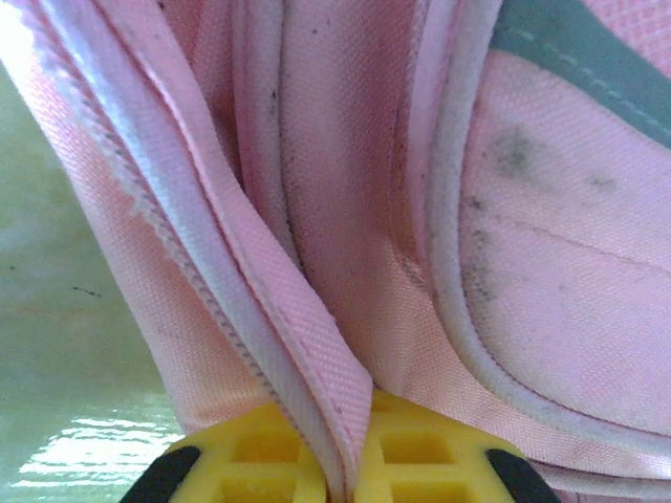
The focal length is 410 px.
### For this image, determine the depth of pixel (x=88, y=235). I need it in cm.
The camera is separated from pixel (x=88, y=235) by 8 centimeters.

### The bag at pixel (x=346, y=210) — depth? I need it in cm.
The bag at pixel (x=346, y=210) is at a depth of 8 centimeters.

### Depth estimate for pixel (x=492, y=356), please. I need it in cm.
From the viewpoint of this photo, pixel (x=492, y=356) is 8 centimeters away.

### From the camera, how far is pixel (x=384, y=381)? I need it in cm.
Pixel (x=384, y=381) has a depth from the camera of 9 centimeters.

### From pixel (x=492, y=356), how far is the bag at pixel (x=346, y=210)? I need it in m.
The direct distance between pixel (x=492, y=356) and the bag at pixel (x=346, y=210) works out to 0.04 meters.

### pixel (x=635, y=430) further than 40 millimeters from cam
Yes

